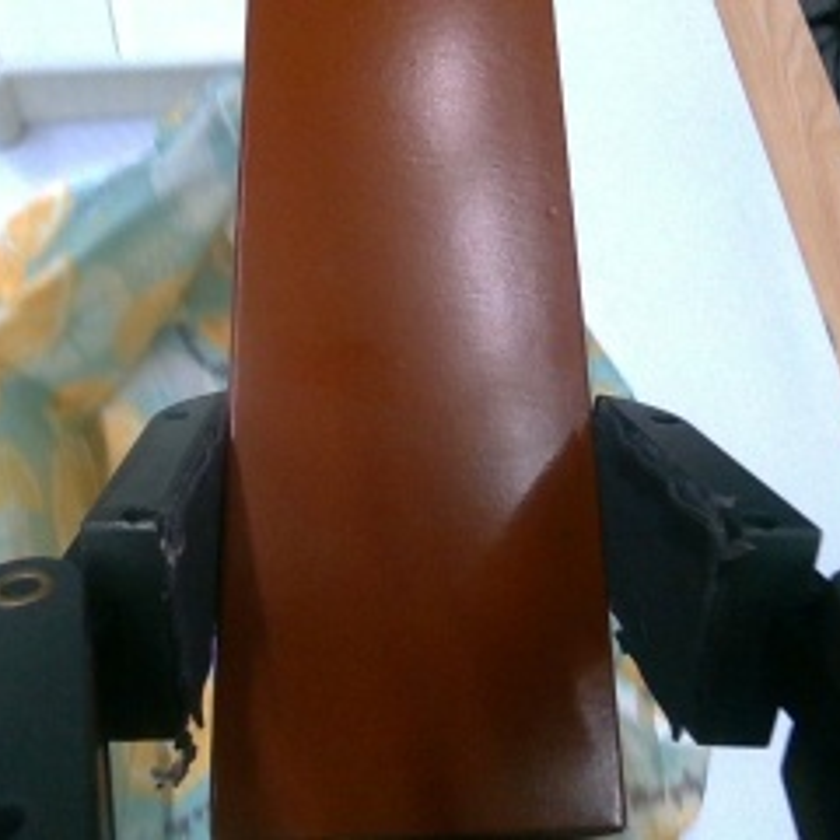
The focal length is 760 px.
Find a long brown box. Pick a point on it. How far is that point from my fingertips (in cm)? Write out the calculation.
Where the fingertips would meet: pixel (394, 463), depth ~ 11.2 cm
Long brown box: pixel (414, 673), depth ~ 8.4 cm
Forward = object depth - fingertip depth = 8.4 - 11.2 = -2.8 cm
Right of the fingertips ~ 0.0 cm
Down from the fingertips ~ 2.2 cm
Distance = sqrt(forward**2 + right**2 + down**2) = sqrt((-2.8)**2 + 0.0**2 + 2.2**2) = 3.6 cm
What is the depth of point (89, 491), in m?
0.24
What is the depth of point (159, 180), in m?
0.19
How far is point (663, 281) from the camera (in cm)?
33.4
